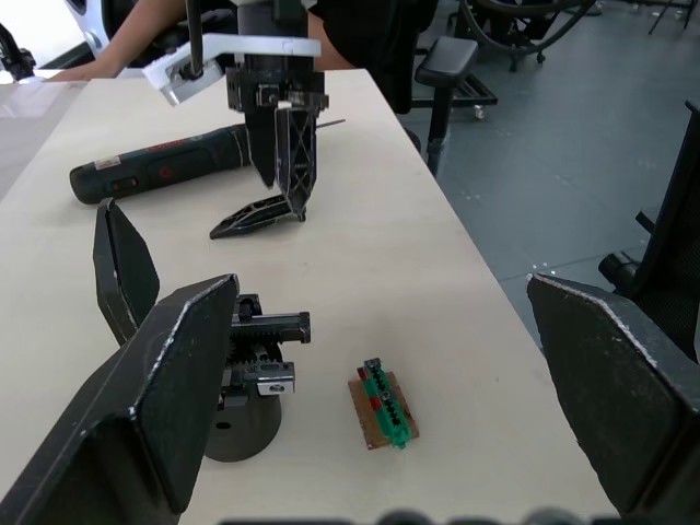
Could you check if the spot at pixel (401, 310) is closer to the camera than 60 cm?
yes
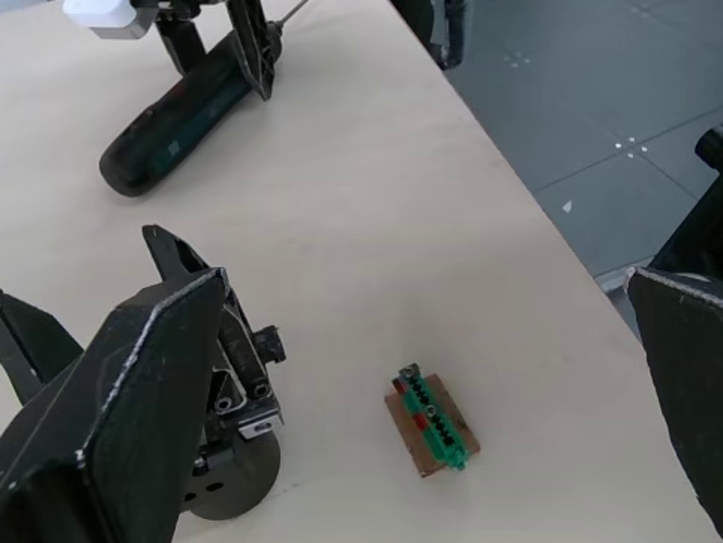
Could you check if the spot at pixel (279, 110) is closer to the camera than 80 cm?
yes
